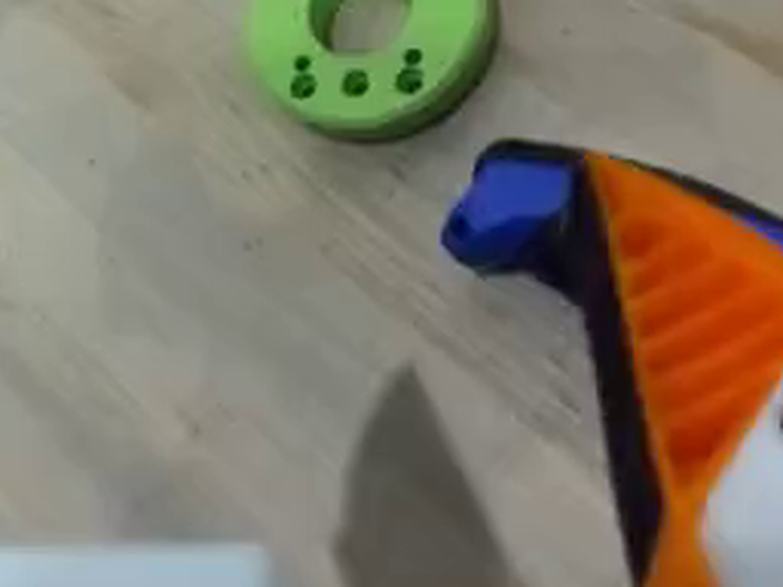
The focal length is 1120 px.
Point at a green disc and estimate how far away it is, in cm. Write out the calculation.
Pixel: (368, 96)
Edge pixels: (249, 22), (493, 22)
Span in pixels = 493 - 249 = 244 px
Physical span: about 8.8 cm
Distance = focal length * physical span / span in pixels = 1120 * 8.8 / 244 = 40.4 cm
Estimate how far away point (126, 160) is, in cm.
43.4
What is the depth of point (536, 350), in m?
0.356
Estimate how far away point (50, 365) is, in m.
0.419
